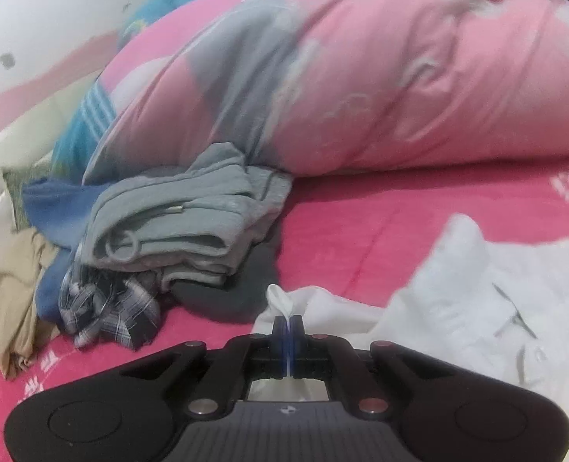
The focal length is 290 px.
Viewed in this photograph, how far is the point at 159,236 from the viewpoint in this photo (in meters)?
0.233

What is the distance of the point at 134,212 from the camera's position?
243 millimetres

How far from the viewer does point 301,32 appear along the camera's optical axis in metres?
0.246

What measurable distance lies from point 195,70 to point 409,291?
30.2 centimetres

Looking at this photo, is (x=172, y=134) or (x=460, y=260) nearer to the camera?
(x=460, y=260)

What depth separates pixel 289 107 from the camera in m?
0.277

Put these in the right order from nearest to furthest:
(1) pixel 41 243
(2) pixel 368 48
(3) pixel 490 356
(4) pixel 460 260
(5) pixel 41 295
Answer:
(3) pixel 490 356, (4) pixel 460 260, (2) pixel 368 48, (5) pixel 41 295, (1) pixel 41 243

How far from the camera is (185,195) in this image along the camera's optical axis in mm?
254

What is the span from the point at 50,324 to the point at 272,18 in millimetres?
473

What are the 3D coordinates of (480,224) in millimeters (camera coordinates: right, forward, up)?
(176, 219, 9)

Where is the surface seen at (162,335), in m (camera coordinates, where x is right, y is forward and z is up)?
(-0.116, 0.245, -0.097)

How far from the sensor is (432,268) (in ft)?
0.576

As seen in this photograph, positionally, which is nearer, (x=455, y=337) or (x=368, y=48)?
(x=455, y=337)

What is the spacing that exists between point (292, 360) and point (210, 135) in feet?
0.972

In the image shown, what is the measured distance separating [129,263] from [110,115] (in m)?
0.277

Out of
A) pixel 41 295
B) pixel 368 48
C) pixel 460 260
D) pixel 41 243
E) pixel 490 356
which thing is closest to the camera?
pixel 490 356

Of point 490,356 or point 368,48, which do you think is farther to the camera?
point 368,48

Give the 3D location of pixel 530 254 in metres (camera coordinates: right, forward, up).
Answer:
(0.198, 0.172, -0.014)

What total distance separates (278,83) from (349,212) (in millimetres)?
152

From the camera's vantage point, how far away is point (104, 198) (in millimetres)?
257

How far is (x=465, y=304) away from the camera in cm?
16.3

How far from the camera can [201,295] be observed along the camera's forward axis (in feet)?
0.797

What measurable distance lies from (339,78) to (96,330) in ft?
1.197
